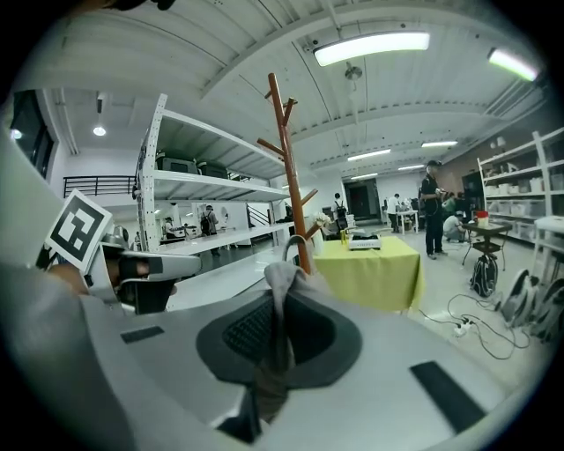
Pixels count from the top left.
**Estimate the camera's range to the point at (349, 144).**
approx. 291 centimeters

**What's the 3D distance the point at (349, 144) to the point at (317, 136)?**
approx. 121 centimeters

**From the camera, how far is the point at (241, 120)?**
approx. 177 centimeters

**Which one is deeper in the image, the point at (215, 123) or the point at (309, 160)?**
the point at (309, 160)

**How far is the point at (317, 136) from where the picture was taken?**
approx. 230 centimeters

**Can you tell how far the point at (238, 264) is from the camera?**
approx. 140 centimeters

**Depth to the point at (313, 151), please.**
approx. 323 centimeters

